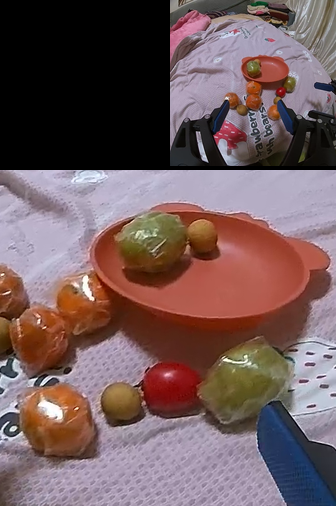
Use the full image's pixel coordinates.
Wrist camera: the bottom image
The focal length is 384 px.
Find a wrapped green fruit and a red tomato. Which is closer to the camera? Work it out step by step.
Wrapped green fruit: pixel (152, 242), depth ~ 26.3 cm
Red tomato: pixel (172, 388), depth ~ 20.8 cm
Comparison: 20.8 < 26.3
Closer: red tomato
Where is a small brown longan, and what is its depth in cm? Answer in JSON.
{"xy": [202, 235], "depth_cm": 28.7}
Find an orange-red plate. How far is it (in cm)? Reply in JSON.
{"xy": [244, 281], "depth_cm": 26.3}
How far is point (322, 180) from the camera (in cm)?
34.3
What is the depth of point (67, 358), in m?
0.25
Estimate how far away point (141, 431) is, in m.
0.20
